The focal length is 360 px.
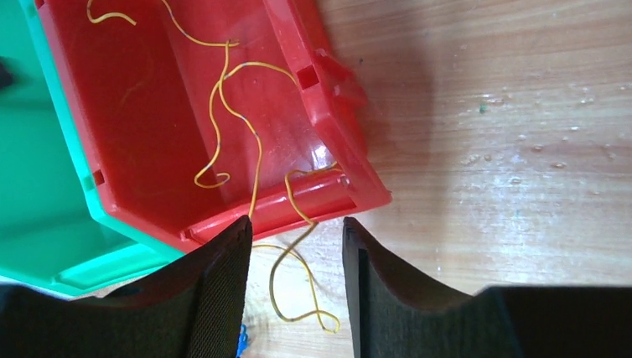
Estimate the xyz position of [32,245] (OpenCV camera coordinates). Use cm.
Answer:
(-17.9, 4.2, 22.4)

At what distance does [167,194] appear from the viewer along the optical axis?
0.638 feet

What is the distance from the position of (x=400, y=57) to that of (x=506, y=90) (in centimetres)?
5.4

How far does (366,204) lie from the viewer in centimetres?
16.4

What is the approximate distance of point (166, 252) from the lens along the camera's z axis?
0.649ft

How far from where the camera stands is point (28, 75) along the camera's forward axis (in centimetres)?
23.5

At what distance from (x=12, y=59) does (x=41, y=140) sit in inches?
2.18

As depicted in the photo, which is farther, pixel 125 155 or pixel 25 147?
pixel 25 147

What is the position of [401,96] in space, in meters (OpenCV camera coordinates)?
(0.045, -0.043, 0.190)

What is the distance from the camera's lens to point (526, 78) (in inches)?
6.63

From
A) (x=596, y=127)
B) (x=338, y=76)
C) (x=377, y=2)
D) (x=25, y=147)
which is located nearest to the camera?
(x=338, y=76)

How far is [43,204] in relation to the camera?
0.757 feet

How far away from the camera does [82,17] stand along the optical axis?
18.0 centimetres

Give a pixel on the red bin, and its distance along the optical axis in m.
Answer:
(329,193), 0.163 m

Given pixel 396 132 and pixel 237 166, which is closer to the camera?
pixel 396 132

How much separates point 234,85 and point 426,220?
139 millimetres

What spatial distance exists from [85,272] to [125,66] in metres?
0.136

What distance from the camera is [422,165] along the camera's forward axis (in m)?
0.190
